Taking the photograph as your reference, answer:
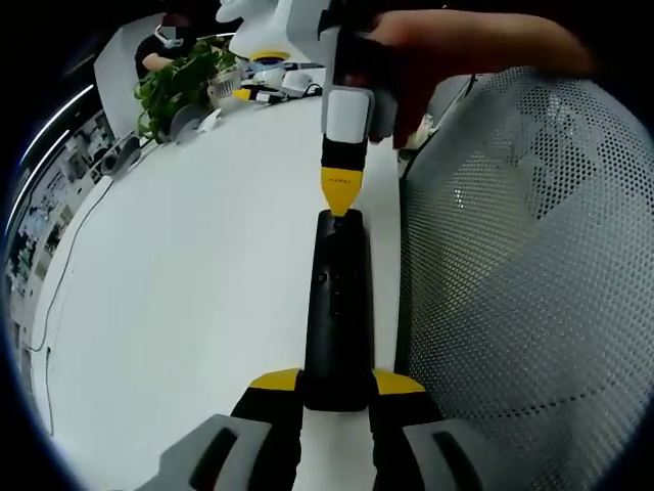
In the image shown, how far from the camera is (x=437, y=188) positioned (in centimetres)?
15.3

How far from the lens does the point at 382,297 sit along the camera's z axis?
0.482ft

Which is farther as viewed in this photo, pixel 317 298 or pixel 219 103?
pixel 219 103

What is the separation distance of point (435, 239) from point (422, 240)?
14mm

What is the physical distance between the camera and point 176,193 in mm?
236

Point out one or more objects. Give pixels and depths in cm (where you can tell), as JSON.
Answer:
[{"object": "black remote control", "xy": [338, 297], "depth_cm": 13.4}, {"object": "seated person", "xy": [164, 41]}, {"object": "green plant", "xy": [184, 82]}, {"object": "white table", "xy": [204, 266], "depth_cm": 16.6}]

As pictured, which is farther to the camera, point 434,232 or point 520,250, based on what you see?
point 434,232

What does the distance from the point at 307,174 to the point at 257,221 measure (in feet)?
0.273

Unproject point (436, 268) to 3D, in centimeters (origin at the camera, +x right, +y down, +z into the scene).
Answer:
(6.8, 0.5, 13.6)

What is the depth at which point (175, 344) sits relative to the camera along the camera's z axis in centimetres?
12.7

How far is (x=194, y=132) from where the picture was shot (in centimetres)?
37.8

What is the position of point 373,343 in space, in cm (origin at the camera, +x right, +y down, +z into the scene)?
(2.3, 5.3, 13.0)

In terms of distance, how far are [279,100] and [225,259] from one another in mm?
489

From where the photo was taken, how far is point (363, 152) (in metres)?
0.117

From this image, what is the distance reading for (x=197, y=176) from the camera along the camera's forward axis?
0.833ft

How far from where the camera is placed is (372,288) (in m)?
0.151

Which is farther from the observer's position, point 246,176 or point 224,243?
point 246,176

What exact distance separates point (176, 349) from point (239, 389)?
0.217 ft
